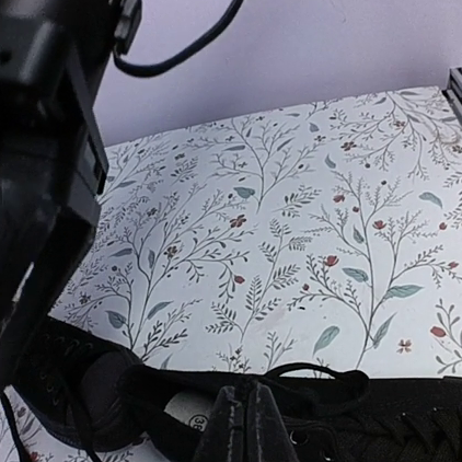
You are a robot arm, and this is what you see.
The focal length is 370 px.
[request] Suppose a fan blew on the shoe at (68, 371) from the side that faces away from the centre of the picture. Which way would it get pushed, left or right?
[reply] right
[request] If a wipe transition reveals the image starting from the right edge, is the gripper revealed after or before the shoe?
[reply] before
